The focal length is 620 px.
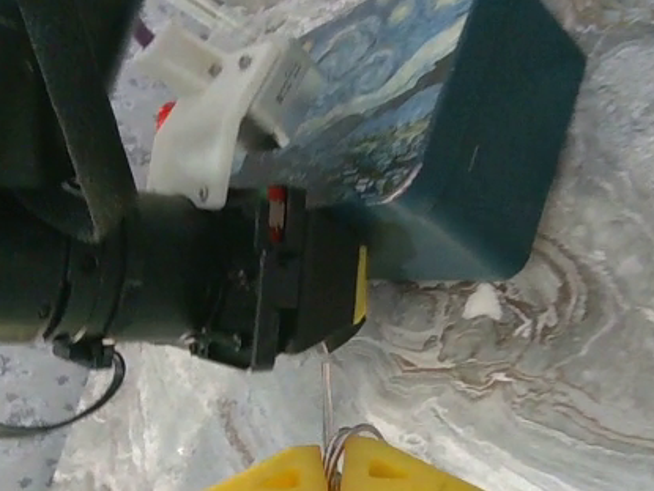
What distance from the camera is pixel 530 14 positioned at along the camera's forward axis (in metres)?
0.254

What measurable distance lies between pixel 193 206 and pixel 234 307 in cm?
4.0

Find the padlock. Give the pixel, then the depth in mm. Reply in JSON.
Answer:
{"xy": [352, 458], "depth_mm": 85}

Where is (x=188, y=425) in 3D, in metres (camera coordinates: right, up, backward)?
(-0.104, -0.135, -0.460)

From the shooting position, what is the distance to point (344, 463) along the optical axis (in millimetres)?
84

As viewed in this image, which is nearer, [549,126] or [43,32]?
[43,32]

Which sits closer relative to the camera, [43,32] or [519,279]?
[43,32]

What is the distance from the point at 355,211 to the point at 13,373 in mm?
577

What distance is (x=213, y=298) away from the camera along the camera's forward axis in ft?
0.733

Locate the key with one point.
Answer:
[327, 413]

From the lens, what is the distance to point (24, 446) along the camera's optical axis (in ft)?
2.207

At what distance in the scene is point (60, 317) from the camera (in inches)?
7.40

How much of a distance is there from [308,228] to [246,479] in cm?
15.6

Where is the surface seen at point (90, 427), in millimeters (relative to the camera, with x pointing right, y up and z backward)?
(-239, -184, -618)

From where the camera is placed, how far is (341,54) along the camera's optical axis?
0.313m

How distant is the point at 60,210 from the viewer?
175 millimetres

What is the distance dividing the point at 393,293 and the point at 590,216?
0.114 m

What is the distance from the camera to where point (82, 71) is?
149mm
